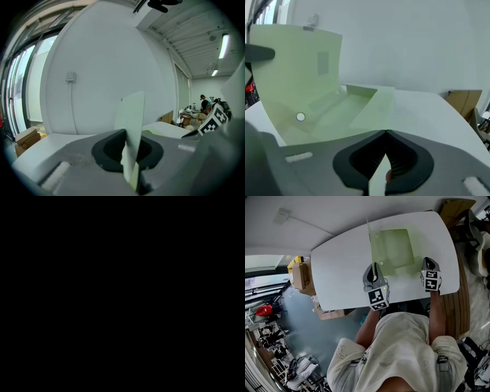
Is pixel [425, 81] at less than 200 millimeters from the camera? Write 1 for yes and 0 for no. 0
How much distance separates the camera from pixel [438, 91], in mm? Roughly 504 millimeters
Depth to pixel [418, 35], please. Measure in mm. Roughly 368 millimeters
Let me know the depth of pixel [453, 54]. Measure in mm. Roughly 344 millimeters
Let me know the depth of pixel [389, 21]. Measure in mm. Roughly 370 millimeters
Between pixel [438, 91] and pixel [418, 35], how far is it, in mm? Roughly 457 millimeters
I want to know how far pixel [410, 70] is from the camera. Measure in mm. Roughly 488 millimeters
